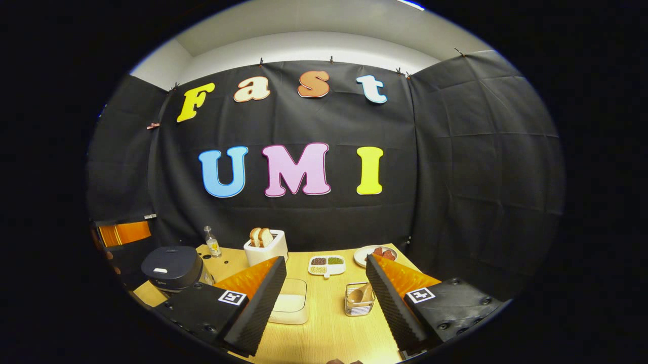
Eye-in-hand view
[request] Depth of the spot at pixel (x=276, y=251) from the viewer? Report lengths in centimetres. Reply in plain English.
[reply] In this image, the depth of the spot at pixel (x=276, y=251) is roughly 58.0 cm.
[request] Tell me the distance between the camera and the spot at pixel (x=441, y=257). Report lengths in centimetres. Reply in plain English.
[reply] Seen from the camera, the spot at pixel (x=441, y=257) lies at a depth of 70.3 cm.
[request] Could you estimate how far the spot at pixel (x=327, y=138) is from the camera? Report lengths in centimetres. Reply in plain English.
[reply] Judging by eye, the spot at pixel (x=327, y=138) is 86.5 cm from the camera.
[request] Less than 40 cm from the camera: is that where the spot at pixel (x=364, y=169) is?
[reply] No
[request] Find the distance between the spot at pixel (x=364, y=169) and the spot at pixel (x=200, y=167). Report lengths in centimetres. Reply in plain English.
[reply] The distance of the spot at pixel (x=364, y=169) from the spot at pixel (x=200, y=167) is about 95.5 cm.
